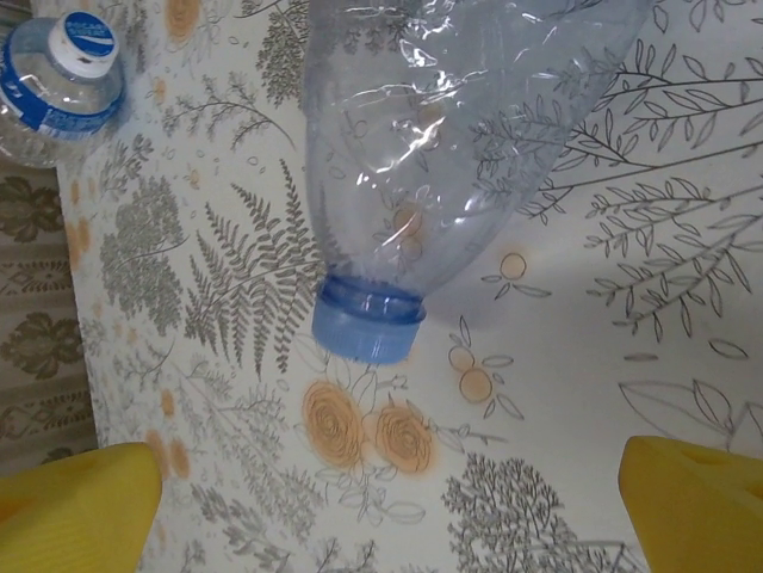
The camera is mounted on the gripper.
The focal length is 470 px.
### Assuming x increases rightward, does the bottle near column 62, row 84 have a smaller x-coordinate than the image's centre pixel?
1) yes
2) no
1

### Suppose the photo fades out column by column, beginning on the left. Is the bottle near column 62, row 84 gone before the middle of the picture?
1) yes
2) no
1

